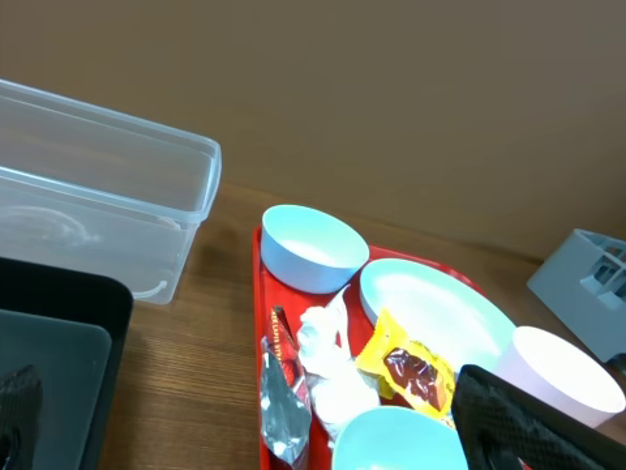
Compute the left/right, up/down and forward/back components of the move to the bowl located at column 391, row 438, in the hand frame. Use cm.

That's 9.2 cm right, 16.7 cm down and 11.8 cm forward.

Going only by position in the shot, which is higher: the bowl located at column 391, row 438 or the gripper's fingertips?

The gripper's fingertips are higher in the shot.

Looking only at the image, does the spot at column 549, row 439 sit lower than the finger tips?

Yes.

